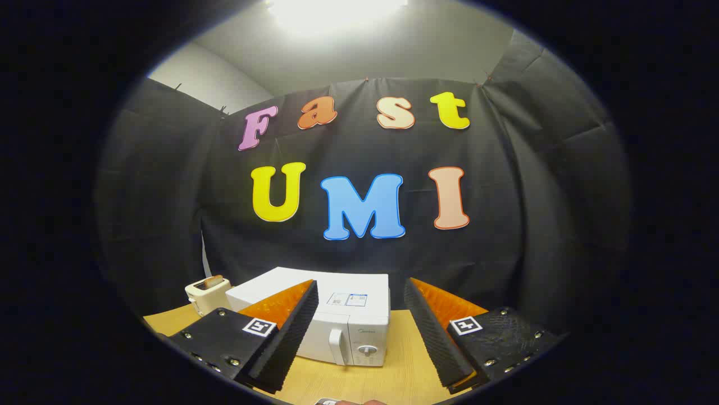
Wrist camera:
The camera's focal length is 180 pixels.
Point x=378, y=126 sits 78.6 centimeters from the camera.
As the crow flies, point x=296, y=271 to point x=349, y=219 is 32.6 centimeters.
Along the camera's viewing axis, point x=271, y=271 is 57.6 centimeters out.
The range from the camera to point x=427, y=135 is 75.9 centimeters.
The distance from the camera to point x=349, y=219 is 76.6 centimeters.
